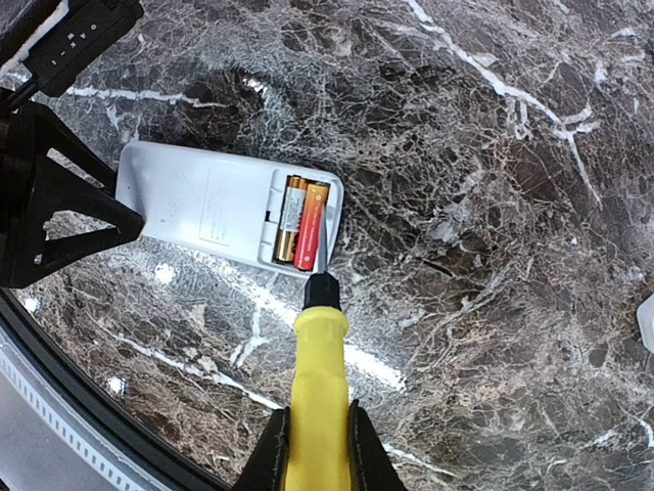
- How far into the scene is the surface at [465, 408], counting from the camera? Reply in plain English.
- 184mm, roughly.
- hey which is further back, the surface at [345, 52] or the surface at [224, 366]
Reply in plain English.
- The surface at [224, 366] is the more distant one.
- Can you tell how far the surface at [555, 410] is from the camera? Reply in plain English.
- 173mm, roughly.
- Tell me if the surface at [290, 313] is nearer to the camera than 79mm. Answer yes or no.
- no
